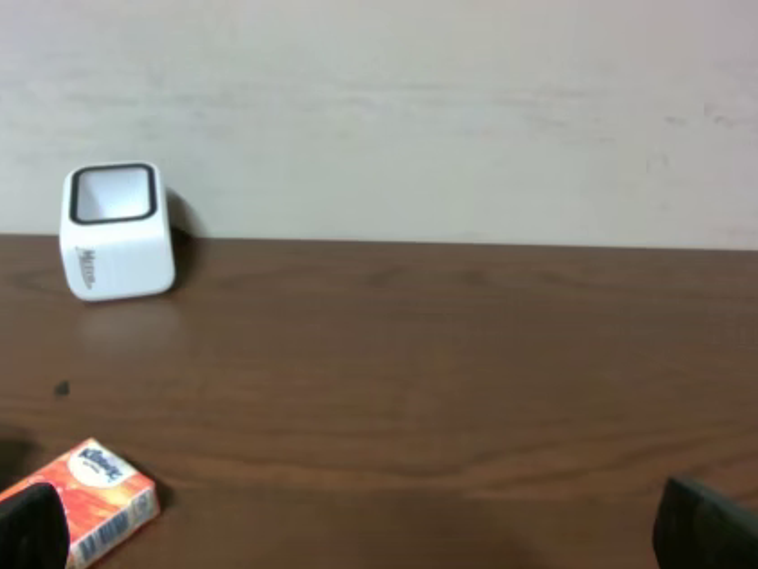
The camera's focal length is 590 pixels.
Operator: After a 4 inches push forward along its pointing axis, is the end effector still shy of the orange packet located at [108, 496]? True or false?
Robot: true
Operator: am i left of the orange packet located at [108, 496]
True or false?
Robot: false
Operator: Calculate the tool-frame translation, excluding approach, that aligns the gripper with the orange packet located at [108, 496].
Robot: 4.6 inches left / 4.7 inches down
